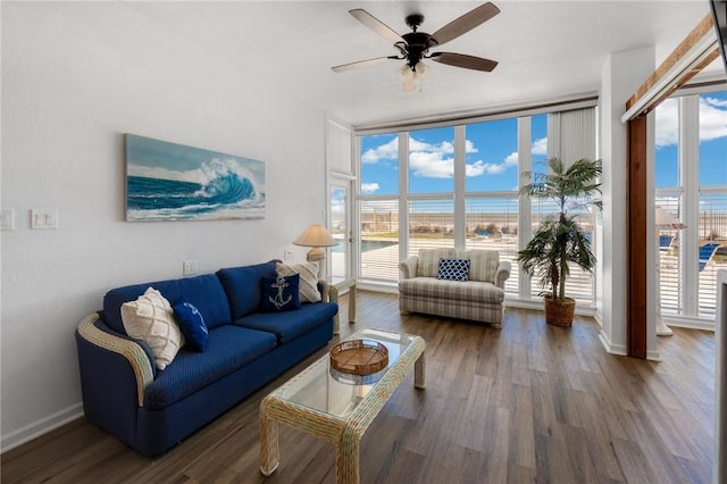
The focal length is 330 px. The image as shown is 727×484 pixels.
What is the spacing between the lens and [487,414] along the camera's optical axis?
225 cm

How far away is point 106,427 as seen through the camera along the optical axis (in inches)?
81.7

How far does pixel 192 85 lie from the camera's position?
2.98m

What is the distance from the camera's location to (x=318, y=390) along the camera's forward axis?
6.19 ft

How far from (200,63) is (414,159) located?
348 cm

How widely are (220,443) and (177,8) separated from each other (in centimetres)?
308

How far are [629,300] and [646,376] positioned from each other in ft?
2.32

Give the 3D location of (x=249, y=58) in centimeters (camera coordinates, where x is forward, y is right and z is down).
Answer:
(324, -113, -182)

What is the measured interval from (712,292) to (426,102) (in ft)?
13.7

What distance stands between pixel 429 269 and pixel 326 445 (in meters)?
3.21

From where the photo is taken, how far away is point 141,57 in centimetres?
258

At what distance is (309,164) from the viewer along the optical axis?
183 inches

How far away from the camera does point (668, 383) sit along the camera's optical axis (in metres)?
2.61

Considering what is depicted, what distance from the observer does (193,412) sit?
201 centimetres

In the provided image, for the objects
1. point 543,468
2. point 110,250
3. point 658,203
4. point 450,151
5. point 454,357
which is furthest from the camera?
point 450,151

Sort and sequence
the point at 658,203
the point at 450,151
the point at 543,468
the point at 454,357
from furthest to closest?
the point at 450,151
the point at 658,203
the point at 454,357
the point at 543,468

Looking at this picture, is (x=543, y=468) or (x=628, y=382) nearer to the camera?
(x=543, y=468)

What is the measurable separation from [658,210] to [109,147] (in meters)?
5.25

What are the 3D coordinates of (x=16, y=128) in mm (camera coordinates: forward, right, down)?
(1961, -2082, -678)

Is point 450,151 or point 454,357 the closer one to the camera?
point 454,357

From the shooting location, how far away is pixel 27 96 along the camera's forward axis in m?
2.00

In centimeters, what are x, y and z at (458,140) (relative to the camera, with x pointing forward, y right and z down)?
(516, 150, -160)

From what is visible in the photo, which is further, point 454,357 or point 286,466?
point 454,357
